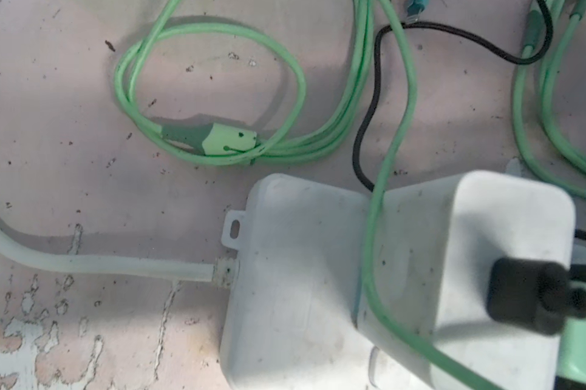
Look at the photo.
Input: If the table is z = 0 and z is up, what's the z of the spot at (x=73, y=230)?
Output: 0 in
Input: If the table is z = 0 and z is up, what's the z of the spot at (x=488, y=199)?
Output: 4 in
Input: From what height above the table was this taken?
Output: 7 in
